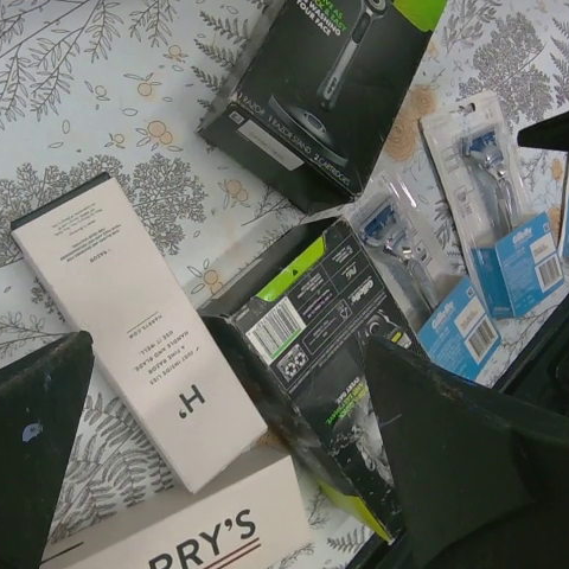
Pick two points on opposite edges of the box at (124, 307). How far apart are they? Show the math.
Actual size ≈ 16.6 cm
Edge pixels: (59, 199), (222, 469)
Size in pixels = √((222 − 59)² + (469 − 199)²) = 315 px
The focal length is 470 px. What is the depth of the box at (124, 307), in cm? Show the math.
Depth = focal length × actual size ÷ size in pixels = 470 × 16.6 ÷ 315 = 24.8 cm
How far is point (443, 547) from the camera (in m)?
0.095
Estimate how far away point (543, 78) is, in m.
0.450
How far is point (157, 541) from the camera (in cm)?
23.9
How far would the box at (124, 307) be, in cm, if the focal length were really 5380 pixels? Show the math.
Depth = focal length × actual size ÷ size in pixels = 5380 × 16.6 ÷ 315 = 283.5 cm
